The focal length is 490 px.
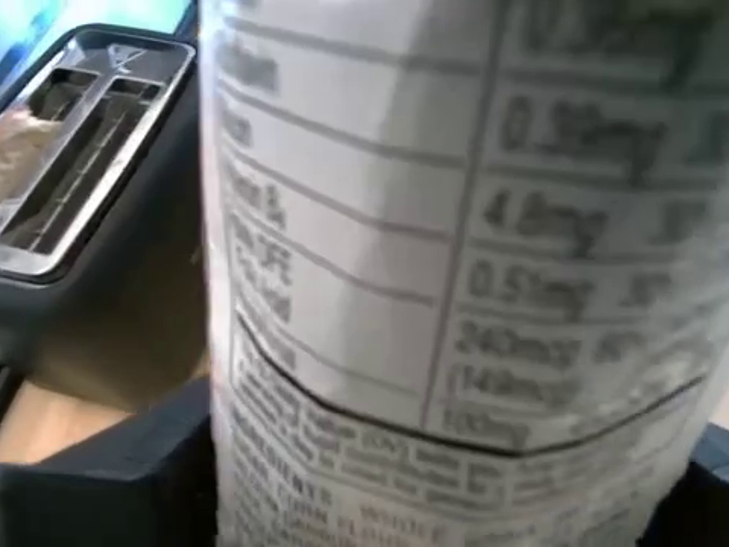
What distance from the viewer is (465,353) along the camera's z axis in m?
0.050

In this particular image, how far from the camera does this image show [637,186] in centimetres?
4.4

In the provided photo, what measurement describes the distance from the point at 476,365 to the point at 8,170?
0.319m

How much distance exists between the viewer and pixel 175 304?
1.037 feet

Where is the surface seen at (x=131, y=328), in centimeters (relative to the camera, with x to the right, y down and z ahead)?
(-13.7, 3.3, 28.2)

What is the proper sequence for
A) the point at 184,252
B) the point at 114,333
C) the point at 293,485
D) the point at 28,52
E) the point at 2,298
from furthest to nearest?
the point at 28,52, the point at 184,252, the point at 114,333, the point at 2,298, the point at 293,485

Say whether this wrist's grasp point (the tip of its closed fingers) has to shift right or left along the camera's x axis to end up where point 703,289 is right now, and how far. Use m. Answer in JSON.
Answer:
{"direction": "right", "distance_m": 0.028}

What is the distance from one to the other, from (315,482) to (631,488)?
0.039 meters

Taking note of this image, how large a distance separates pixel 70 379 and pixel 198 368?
8.7 cm

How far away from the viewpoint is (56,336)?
0.264 meters

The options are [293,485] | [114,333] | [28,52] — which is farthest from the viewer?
[28,52]

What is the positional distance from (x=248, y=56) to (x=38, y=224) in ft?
0.891

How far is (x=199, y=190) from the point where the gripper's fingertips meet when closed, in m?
0.261

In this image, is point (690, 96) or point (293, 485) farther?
point (293, 485)

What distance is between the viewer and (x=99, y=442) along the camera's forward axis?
62 mm

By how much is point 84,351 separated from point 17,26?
2375mm

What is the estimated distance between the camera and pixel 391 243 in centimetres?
4.8

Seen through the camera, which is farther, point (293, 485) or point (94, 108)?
point (94, 108)

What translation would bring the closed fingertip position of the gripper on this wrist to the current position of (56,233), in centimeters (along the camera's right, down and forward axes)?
(-17.3, -4.2, 14.9)

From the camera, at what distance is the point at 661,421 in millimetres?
58

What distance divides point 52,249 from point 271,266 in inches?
9.91

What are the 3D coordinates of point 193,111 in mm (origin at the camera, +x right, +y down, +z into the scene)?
(-112, -106, 318)

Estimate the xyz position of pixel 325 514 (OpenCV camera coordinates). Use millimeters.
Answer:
(-5, 30, 61)

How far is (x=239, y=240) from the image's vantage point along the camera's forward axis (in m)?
0.057

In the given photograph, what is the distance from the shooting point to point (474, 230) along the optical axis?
46 millimetres

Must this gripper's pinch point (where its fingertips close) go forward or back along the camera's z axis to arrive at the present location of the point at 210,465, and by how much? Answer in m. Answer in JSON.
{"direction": "back", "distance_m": 0.038}

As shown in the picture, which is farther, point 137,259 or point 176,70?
point 176,70
